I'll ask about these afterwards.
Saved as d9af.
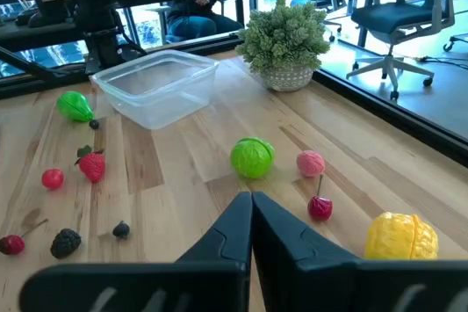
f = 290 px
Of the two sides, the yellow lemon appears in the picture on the right.
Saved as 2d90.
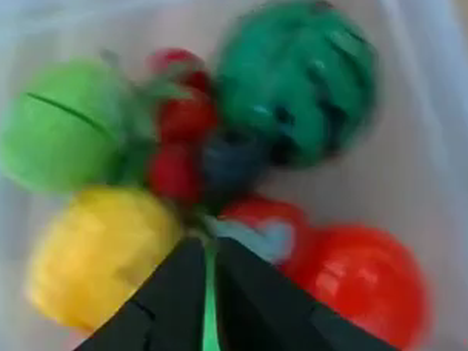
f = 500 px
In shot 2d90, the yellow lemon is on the left.
